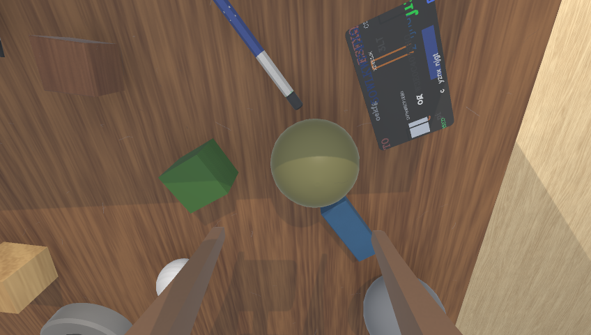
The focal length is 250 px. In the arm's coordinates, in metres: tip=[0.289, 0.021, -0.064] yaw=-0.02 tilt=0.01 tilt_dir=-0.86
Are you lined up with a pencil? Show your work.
Pencil: pixel (258, 52)
Where the gripper would land: (298, 197)
Offset right in the image ≈ -0.027 m
Offset up in the image ≈ 0.075 m
Image right, in the arm's axes = (cos(yaw), sin(yaw)) = (cos(-0.02), sin(-0.02)) = (1.000, -0.020)
Image up, in the arm's axes = (-sin(yaw), cos(yaw)) = (0.020, 1.000)
Move = offset right × image right + offset up × image up = -0.027 × (1.000, -0.020) + 0.075 × (0.020, 1.000) = (-0.025, 0.076) m
New position = tip + move = (0.289, 0.021) + (-0.025, 0.076) = (0.264, 0.097) m
Length of the move = √((-0.025)² + 0.076²) = 0.080 m
Lined up (within 0.02 m)? 0.080 ≥ 0.02, so no
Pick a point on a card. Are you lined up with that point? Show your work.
Card: pixel (402, 72)
Where the gripper would land: (298, 197)
Offset right in the image ≈ 0.067 m
Offset up in the image ≈ 0.064 m
Image right, in the arm's axes = (cos(yaw), sin(yaw)) = (cos(-0.02), sin(-0.02)) = (1.000, -0.020)
Image up, in the arm's axes = (-sin(yaw), cos(yaw)) = (0.020, 1.000)
Move = offset right × image right + offset up × image up = 0.067 × (1.000, -0.020) + 0.064 × (0.020, 1.000) = (0.068, 0.063) m
New position = tip + move = (0.289, 0.021) + (0.068, 0.063) = (0.357, 0.084) m
Length of the move = √(0.068² + 0.063²) = 0.093 m
Lined up (within 0.02 m)? 0.093 ≥ 0.02, so no
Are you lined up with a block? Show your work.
Block: pixel (200, 176)
Where the gripper would land: (298, 197)
Offset right in the image ≈ -0.064 m
Offset up in the image ≈ 0.002 m
Image right, in the arm's axes = (cos(yaw), sin(yaw)) = (cos(-0.02), sin(-0.02)) = (1.000, -0.020)
Image up, in the arm's axes = (-sin(yaw), cos(yaw)) = (0.020, 1.000)
Move = offset right × image right + offset up × image up = -0.064 × (1.000, -0.020) + 0.002 × (0.020, 1.000) = (-0.064, 0.003) m
New position = tip + move = (0.289, 0.021) + (-0.064, 0.003) = (0.225, 0.024) m
Length of the move = √((-0.064)² + 0.003²) = 0.064 m
Lined up (within 0.02 m)? 0.064 ≥ 0.02, so no
